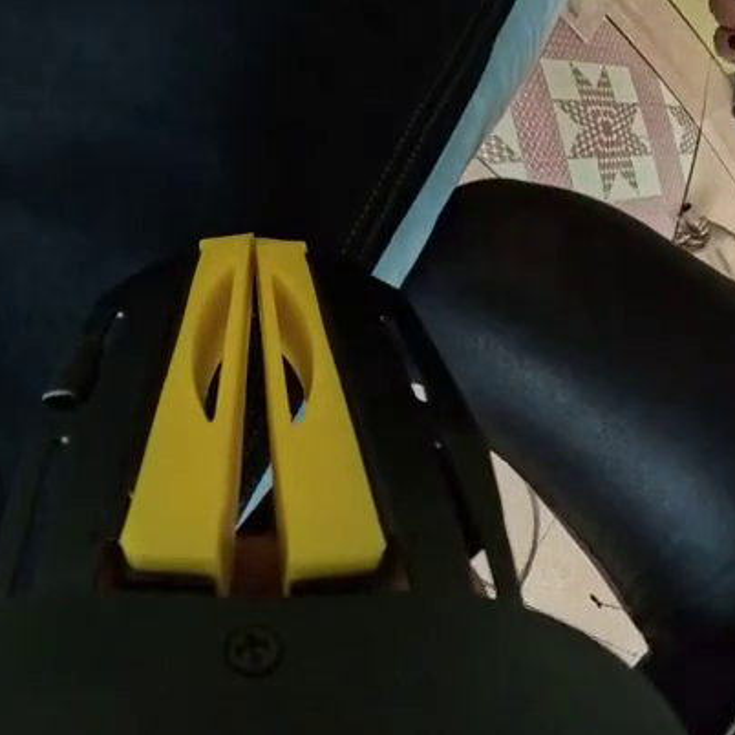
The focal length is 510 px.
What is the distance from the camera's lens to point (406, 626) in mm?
58

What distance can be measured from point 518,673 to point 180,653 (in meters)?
0.039

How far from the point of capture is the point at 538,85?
1170 mm

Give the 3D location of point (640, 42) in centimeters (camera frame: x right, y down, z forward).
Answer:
(97.1, -99.6, 138.4)

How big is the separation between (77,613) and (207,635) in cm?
1.5

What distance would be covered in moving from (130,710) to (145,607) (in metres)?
0.012

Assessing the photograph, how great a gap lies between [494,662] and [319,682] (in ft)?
0.067

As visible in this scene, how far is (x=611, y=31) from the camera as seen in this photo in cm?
131.8

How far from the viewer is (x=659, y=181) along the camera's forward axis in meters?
1.406

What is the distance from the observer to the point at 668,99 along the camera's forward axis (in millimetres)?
1442

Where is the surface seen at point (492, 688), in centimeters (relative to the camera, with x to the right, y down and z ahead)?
(1.6, 3.8, 5.5)

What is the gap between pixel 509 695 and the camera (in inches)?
2.15

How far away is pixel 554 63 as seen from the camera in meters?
1.202

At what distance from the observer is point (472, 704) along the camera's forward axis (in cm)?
5.3

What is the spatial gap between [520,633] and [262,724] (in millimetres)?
31

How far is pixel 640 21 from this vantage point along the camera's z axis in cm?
139.0

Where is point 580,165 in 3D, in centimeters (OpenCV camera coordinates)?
(58.4, -50.1, 125.1)

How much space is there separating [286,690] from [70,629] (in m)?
0.025
